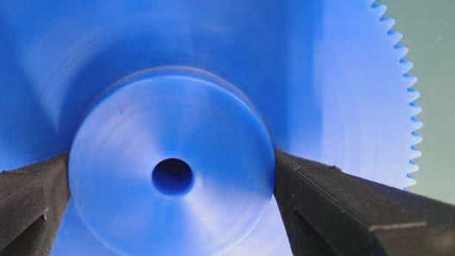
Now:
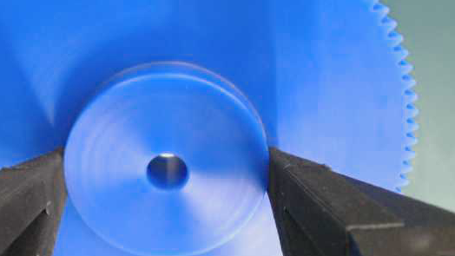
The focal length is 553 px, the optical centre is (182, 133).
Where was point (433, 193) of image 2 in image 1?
hidden
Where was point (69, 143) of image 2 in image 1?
moved
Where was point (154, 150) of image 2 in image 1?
moved
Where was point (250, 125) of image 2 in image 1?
moved
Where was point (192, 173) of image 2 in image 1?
moved
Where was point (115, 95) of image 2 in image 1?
moved
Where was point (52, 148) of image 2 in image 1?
moved
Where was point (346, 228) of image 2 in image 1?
on the gripper
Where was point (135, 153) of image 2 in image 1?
moved
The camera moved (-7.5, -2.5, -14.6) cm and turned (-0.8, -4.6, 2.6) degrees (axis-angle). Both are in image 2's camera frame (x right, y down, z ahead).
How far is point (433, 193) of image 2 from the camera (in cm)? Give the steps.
In image 1: hidden, so can't triangulate
Estimated depth ≈ 32.2 cm
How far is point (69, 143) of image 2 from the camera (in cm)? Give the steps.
In image 1: it moved, so can't triangulate
Estimated depth ≈ 16.5 cm
